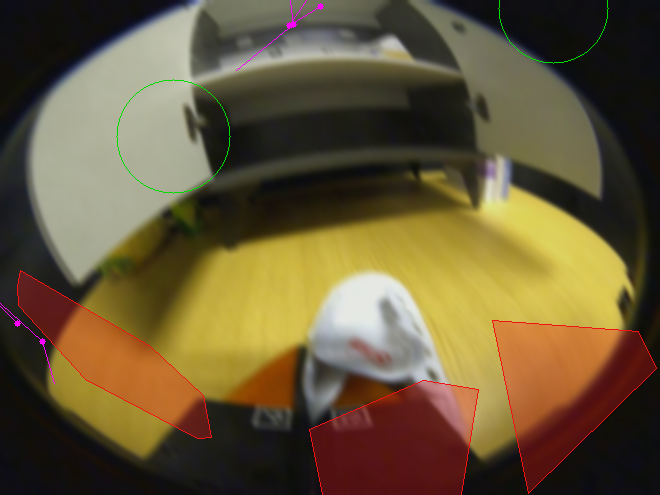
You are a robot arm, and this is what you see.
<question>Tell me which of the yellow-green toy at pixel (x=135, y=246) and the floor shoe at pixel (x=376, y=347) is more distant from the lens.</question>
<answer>yellow-green toy</answer>
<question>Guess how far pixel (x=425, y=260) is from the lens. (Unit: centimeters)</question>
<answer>26.4</answer>
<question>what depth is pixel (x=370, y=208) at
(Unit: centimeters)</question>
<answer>41.9</answer>
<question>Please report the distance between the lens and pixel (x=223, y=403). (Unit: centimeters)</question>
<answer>6.0</answer>
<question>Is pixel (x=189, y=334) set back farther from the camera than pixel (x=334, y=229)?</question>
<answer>No.</answer>
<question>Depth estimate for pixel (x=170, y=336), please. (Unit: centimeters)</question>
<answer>18.4</answer>
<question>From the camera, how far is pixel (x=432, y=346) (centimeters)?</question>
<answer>13.6</answer>
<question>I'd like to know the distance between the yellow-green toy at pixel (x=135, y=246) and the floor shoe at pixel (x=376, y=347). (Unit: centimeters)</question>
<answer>44.4</answer>
